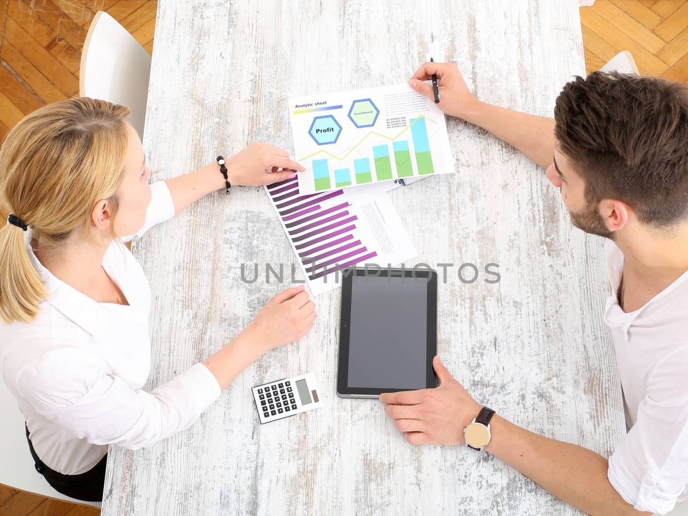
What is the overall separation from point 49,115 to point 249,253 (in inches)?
18.2

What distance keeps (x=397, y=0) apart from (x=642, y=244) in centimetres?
86

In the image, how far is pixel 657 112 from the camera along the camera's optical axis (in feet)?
3.63

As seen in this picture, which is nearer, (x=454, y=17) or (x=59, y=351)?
(x=59, y=351)

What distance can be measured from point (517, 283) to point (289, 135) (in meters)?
0.61

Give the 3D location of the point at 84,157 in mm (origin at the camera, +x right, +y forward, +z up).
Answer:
(-454, 1175, 175)

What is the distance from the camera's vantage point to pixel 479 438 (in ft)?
3.99

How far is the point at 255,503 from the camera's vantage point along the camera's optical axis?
3.99 ft

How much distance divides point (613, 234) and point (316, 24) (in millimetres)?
871

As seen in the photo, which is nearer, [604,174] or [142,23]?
[604,174]

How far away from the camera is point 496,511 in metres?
1.20

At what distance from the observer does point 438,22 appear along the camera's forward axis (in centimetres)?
160

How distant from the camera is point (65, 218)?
1183mm

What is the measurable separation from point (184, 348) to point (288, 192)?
0.41 metres

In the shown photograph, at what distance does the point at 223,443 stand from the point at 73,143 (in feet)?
2.00

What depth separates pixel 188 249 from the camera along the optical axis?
143 centimetres

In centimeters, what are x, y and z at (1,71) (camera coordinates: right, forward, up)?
(-139, 274, 75)

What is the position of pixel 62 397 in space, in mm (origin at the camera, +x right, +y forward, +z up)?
(-490, 1159, -242)

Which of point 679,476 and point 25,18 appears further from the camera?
point 25,18

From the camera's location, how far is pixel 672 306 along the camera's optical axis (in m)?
1.16

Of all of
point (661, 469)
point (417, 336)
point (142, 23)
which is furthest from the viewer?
point (142, 23)

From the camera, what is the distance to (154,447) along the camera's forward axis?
1265mm

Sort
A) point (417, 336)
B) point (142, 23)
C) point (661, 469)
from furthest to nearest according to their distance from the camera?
point (142, 23) → point (417, 336) → point (661, 469)
